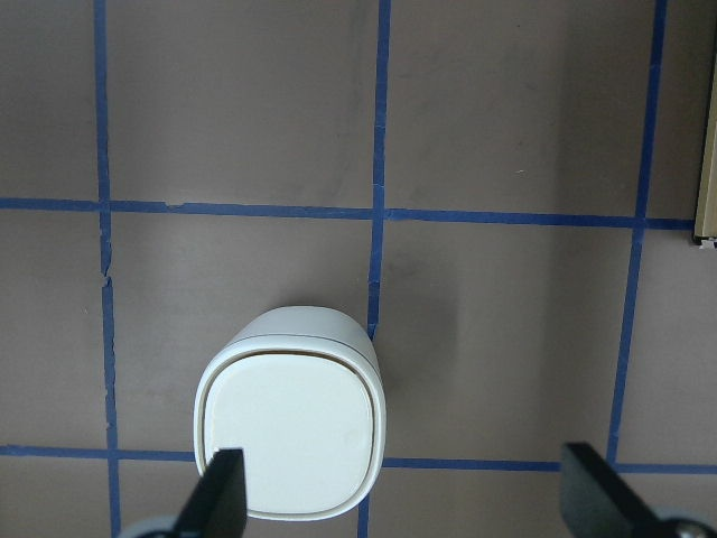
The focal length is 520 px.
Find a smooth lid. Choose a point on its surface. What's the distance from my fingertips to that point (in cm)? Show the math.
Where the fingertips would meet: pixel (400, 460), depth ≈ 16.0 cm
Smooth lid: pixel (297, 411), depth ≈ 34.5 cm
Ahead = object depth - fingertip depth = 34.5 - 16.0 = 18.5 cm
Right of the fingertips ≈ -5.6 cm
Down from the fingertips ≈ 3.7 cm
Straight-line distance = sqrt(ahead^2 + right^2 + down^2) = sqrt(18.5^2 + (-5.6)^2 + 3.7^2) = 19.7 cm
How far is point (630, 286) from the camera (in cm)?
47.1
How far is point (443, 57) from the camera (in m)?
0.440
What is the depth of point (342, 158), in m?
0.452
